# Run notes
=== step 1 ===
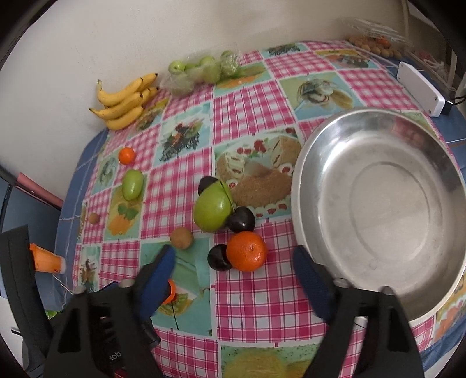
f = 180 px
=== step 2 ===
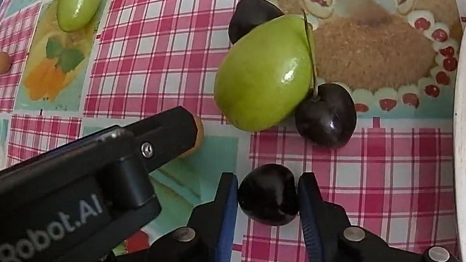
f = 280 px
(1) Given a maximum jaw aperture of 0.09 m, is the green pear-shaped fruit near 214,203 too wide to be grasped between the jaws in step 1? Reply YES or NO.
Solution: NO
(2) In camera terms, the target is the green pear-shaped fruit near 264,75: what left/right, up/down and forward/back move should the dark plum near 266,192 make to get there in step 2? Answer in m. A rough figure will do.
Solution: left by 0.00 m, up by 0.05 m, back by 0.00 m
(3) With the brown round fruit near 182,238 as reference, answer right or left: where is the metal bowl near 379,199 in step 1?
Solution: right
